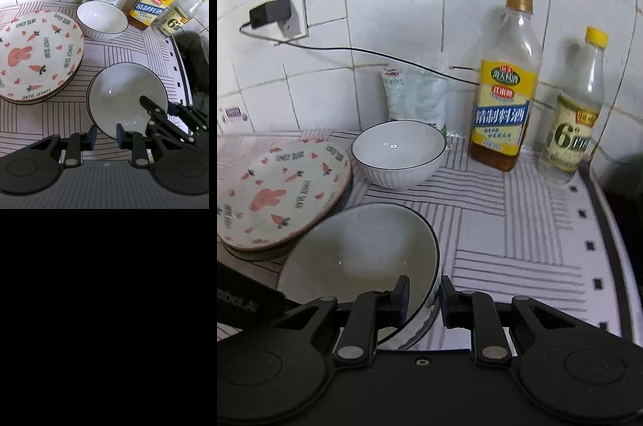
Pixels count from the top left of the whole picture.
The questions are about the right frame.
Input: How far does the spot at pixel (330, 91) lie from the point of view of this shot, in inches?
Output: 15.3
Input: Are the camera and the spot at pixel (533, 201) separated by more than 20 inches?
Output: No.
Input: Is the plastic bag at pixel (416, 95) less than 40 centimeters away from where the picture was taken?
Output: Yes.
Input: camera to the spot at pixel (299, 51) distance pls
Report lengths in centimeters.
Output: 32.5
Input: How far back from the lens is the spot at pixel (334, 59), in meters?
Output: 0.341
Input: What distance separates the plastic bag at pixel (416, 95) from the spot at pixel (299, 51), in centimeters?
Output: 24.7
